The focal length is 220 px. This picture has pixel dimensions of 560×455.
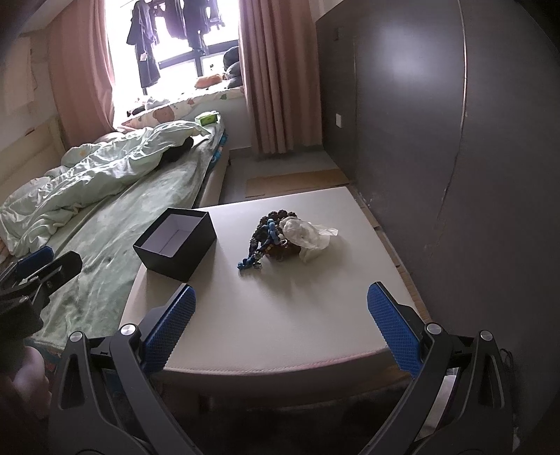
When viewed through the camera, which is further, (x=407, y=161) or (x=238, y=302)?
(x=407, y=161)

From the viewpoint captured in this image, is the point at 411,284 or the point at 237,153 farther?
the point at 237,153

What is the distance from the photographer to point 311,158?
173.7 cm

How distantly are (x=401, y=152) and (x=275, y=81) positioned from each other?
114.3 centimetres

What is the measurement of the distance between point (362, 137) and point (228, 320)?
1128mm

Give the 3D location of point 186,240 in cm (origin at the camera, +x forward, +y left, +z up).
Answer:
(30.9, 14.5, -2.6)

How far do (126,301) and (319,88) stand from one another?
1.818 m

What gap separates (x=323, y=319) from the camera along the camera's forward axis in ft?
0.826

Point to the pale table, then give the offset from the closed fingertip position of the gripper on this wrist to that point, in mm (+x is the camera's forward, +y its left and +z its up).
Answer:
(280, 315), offset (136, 2, -83)

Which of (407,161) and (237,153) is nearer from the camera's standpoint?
(407,161)

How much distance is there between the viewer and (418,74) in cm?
47.3

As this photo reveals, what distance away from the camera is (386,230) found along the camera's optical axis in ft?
3.155

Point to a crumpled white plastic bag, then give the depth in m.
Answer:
[308,236], 0.343 m

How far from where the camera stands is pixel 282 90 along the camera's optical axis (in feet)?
4.718

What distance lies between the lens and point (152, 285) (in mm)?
315

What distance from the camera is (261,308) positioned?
276 millimetres

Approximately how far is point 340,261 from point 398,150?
2.213 ft

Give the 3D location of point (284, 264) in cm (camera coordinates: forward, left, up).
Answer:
(33.6, -0.6, -6.3)

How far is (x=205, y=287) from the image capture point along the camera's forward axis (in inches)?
12.28

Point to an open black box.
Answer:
[177, 245]
